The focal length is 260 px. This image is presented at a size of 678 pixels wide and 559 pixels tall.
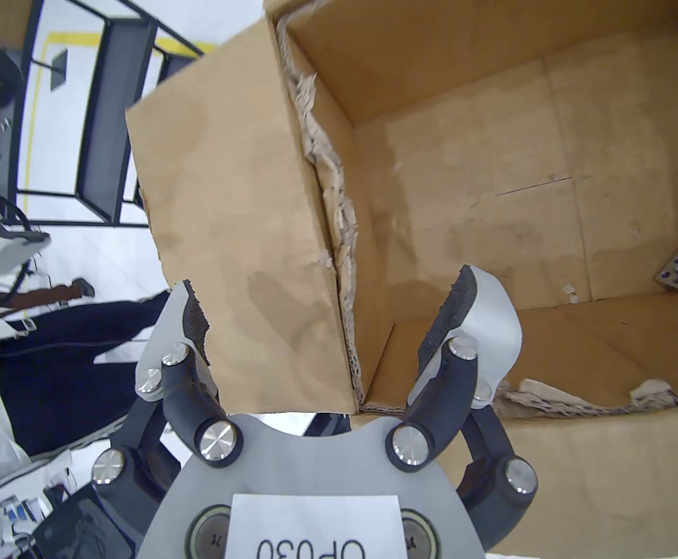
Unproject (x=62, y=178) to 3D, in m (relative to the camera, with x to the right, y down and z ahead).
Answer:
(-1.751, -0.667, 1.692)

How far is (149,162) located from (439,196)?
0.818ft

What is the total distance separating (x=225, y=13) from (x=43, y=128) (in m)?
1.736

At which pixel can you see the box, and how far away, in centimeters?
(476,158), 22.9 centimeters

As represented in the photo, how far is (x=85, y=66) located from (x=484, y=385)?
2.435 metres

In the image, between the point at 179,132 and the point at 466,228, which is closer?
the point at 179,132

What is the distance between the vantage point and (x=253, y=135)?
145 millimetres

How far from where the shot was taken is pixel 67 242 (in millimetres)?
1810

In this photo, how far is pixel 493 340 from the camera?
7.2 cm

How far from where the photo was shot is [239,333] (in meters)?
0.170

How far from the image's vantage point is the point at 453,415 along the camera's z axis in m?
0.065

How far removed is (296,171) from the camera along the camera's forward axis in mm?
142

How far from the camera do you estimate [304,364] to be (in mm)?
158

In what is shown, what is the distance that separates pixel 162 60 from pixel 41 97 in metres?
1.515

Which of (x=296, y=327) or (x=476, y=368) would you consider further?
(x=296, y=327)

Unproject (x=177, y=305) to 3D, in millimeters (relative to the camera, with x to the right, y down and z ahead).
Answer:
(-55, 12, 101)

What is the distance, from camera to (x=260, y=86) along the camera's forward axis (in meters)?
0.134

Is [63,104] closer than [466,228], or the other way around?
[466,228]
